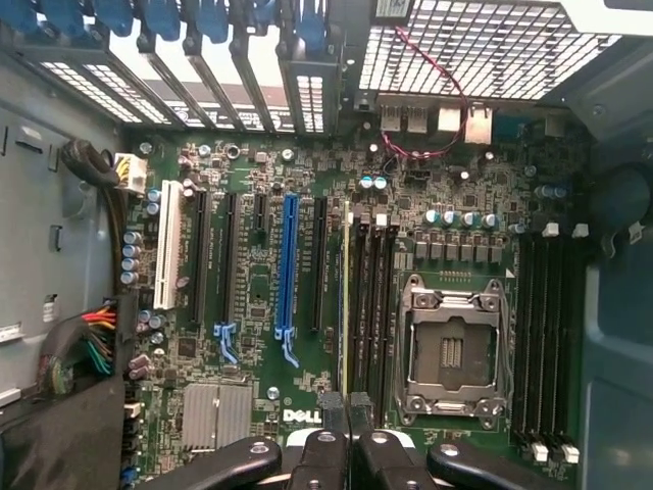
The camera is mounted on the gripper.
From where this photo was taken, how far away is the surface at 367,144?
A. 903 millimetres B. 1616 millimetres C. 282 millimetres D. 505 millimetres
C.
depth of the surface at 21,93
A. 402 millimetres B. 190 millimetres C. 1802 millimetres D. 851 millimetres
B.
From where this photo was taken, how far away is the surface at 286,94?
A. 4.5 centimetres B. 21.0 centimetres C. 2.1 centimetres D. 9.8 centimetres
B.
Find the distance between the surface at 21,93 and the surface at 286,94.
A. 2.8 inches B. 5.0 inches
B.
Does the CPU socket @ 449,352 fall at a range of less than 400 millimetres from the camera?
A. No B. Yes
B.
